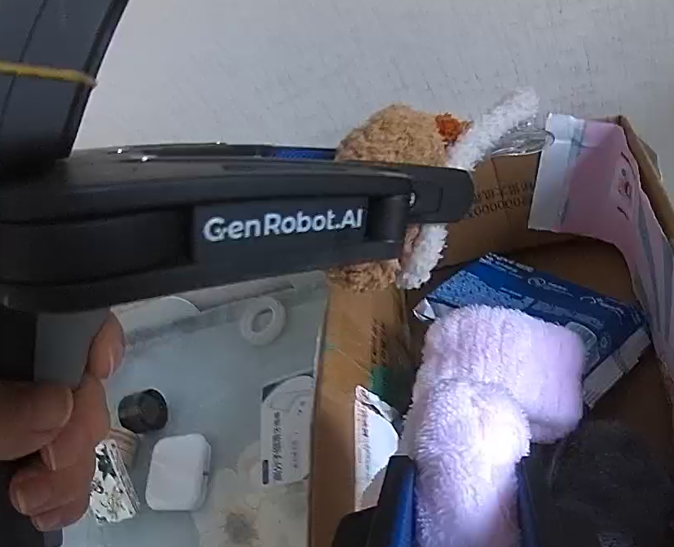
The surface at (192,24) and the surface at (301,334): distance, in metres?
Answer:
0.236 m.
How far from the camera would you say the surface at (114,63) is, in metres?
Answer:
0.296 m.
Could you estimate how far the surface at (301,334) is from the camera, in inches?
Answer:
15.0 in.
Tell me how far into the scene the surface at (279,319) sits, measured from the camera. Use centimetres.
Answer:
40.4 cm.
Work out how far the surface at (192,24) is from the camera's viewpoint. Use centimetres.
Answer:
27.6 cm.
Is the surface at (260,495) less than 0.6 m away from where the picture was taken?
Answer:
Yep.
